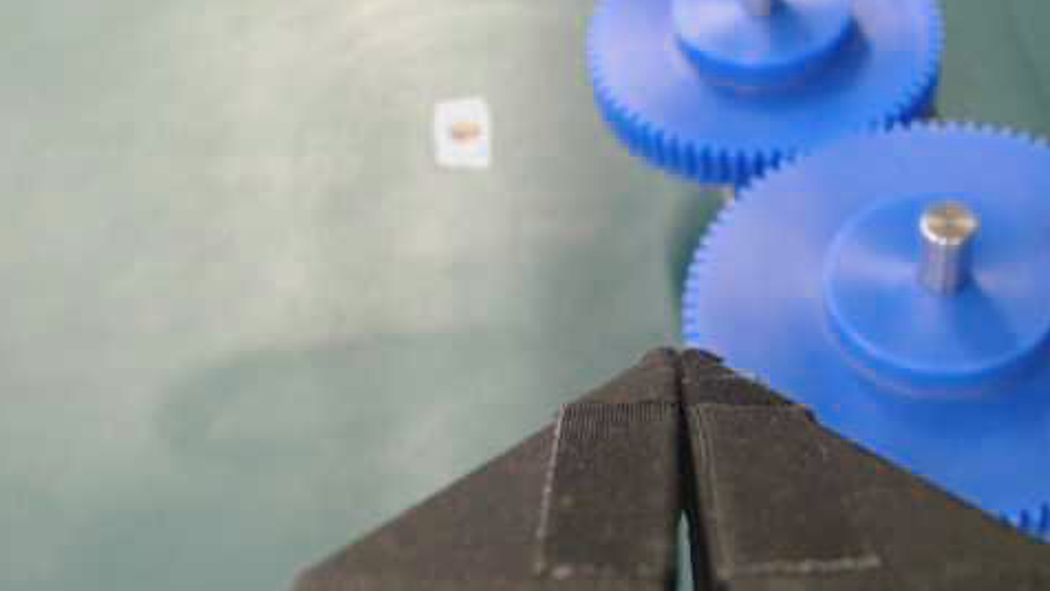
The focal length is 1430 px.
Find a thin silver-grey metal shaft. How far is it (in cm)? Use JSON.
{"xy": [945, 223], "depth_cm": 30.8}
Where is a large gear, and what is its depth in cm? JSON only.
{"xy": [1033, 378], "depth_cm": 31.2}
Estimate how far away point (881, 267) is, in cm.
32.3
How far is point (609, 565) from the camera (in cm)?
9.6
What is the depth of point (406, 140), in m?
0.446
